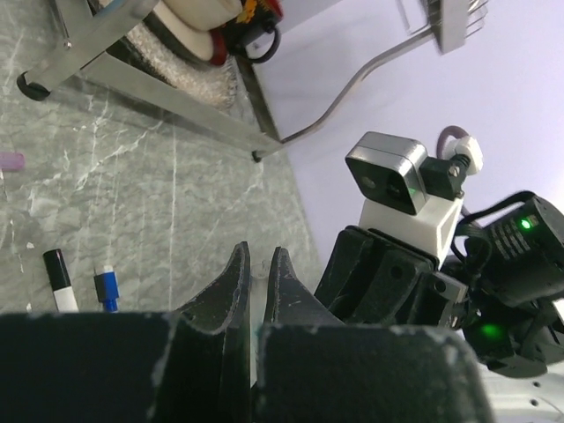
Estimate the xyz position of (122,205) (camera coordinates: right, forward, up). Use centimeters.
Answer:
(-15.6, 33.8, 0.8)

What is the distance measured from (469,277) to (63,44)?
338 millimetres

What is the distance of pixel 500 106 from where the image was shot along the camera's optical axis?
2.186 feet

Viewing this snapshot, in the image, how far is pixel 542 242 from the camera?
19.7 centimetres

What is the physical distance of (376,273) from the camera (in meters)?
0.190

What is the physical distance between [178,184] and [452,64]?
613 mm

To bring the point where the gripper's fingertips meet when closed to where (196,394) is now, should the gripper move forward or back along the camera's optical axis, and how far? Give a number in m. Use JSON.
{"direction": "back", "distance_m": 0.100}

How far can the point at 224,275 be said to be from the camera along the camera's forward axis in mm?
107

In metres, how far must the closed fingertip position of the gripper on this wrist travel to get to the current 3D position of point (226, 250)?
0.330

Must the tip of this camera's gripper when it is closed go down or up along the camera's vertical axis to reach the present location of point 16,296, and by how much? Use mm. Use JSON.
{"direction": "down", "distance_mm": 39}

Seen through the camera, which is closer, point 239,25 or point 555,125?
point 239,25

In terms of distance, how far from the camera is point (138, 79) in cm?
31.4

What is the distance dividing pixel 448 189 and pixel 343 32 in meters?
0.732

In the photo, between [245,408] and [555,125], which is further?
[555,125]

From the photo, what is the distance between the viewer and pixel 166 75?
37.7 centimetres

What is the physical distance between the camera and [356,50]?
776 mm

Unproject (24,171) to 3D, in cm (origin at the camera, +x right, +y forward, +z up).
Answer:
(-19.9, 26.5, 3.3)

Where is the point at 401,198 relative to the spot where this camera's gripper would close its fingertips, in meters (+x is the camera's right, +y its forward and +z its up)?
(0.073, 0.043, 0.026)

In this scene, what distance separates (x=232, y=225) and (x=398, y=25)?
0.583m

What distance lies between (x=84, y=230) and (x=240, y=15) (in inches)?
16.40

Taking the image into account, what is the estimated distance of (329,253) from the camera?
2.677ft

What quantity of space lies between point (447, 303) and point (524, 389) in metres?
0.350

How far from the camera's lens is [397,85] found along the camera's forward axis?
74.4cm

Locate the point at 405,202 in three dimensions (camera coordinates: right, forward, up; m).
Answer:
(0.069, 0.191, 0.006)

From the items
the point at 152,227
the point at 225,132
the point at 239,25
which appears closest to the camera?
the point at 152,227

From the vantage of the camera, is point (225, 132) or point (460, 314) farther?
point (225, 132)

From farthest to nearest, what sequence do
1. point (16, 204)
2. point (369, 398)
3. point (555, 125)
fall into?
point (555, 125) > point (16, 204) > point (369, 398)
